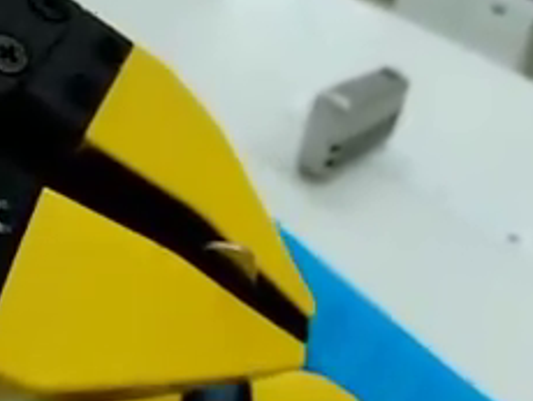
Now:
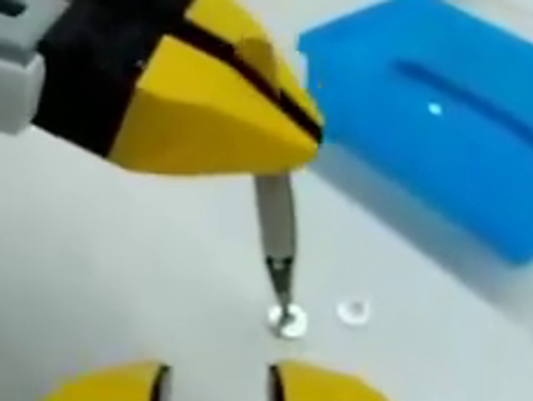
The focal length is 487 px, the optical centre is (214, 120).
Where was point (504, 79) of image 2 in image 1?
[364, 373]
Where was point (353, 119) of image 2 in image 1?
out of view
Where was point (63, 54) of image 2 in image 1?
moved
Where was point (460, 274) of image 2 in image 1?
out of view
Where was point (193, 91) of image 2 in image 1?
moved
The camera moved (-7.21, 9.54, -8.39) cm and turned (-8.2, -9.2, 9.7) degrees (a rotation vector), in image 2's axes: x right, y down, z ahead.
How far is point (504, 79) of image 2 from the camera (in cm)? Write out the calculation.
Match in image 1: (364, 373)
Lens distortion: too large to triangulate
Estimated depth ≈ 27.0 cm
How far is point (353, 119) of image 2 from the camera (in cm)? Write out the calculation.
Match in image 1: out of view, so can't triangulate
Estimated depth ≈ 25.1 cm
